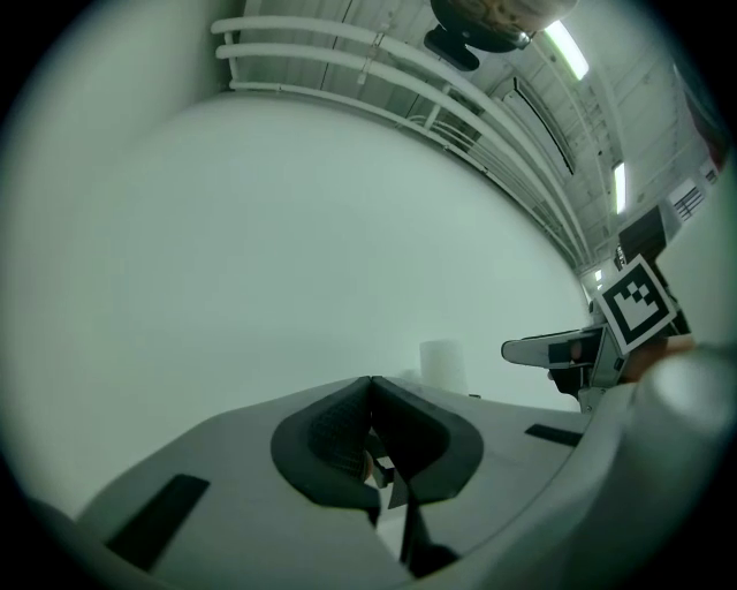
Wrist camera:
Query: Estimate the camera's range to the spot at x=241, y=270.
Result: 0.255 m
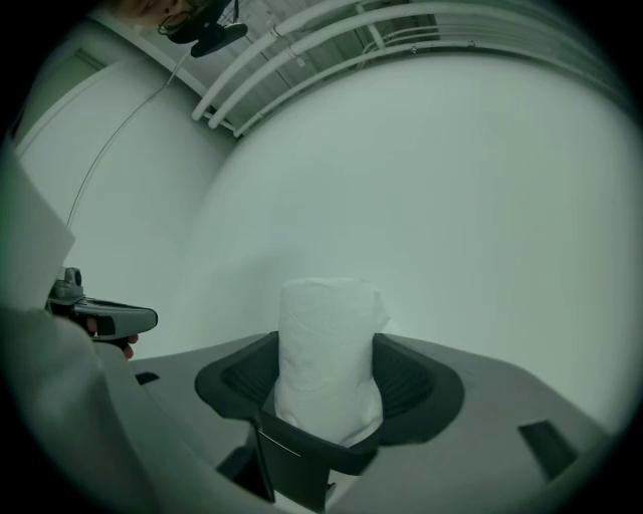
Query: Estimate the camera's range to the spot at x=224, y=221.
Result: 0.473 m
